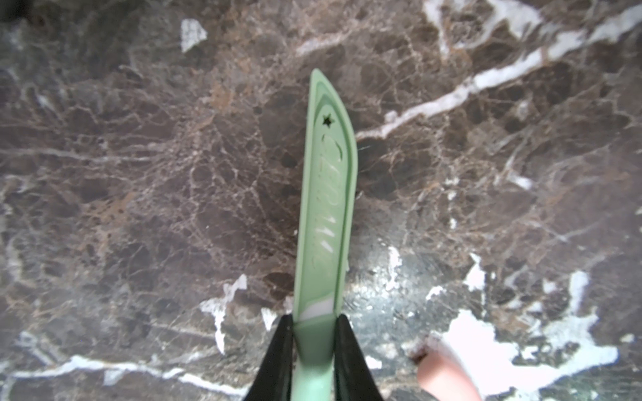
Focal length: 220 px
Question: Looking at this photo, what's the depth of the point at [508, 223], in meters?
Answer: 0.094 meters

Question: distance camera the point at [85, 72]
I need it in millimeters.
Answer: 82 millimeters

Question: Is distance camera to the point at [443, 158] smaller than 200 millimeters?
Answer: yes

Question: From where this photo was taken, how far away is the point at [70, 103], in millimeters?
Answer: 85 millimeters

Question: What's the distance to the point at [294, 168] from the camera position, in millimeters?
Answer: 89 millimeters

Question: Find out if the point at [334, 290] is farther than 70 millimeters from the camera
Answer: yes

